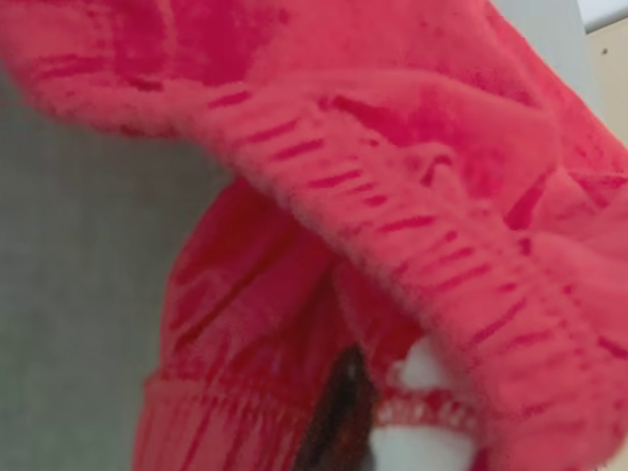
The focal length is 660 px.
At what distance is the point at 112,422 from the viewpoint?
0.395 feet

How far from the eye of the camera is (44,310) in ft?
0.366

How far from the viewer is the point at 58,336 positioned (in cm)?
11.3

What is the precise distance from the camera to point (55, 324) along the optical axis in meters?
0.113

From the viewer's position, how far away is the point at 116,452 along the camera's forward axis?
0.396 feet

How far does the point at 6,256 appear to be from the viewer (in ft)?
0.353

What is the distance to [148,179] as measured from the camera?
0.133m

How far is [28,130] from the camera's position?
114 mm
